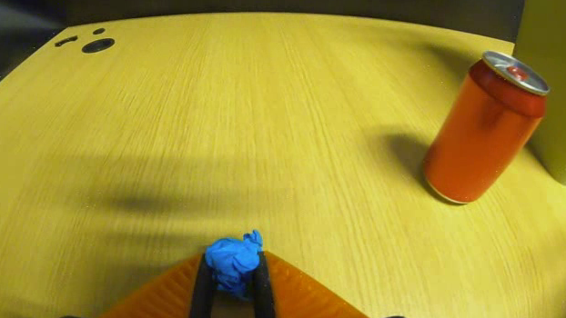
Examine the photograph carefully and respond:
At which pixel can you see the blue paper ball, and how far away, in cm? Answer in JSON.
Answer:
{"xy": [234, 259], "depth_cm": 12.6}

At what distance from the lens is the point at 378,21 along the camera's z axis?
48.8cm

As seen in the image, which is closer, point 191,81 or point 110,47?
point 191,81

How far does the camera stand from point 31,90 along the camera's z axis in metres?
0.247

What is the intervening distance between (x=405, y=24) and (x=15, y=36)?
78.2cm

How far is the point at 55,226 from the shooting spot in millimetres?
141

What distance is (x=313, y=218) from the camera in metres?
0.180

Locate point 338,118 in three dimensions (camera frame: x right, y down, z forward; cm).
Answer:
(5.1, -4.1, 26.0)

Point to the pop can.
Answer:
[483,129]

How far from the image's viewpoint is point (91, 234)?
14.5cm

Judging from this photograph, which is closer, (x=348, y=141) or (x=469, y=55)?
(x=348, y=141)

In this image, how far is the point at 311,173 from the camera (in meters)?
0.208

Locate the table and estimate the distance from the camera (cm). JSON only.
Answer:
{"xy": [208, 114], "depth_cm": 24.4}

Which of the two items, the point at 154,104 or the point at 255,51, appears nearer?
the point at 154,104

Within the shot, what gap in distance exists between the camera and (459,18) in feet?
1.492

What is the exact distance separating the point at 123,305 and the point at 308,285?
0.073m

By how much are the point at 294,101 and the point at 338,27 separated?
263 mm

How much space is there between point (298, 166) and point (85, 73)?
0.287 meters

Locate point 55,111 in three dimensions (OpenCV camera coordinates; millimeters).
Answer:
(-225, -51, 223)

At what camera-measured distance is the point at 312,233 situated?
17.3 centimetres
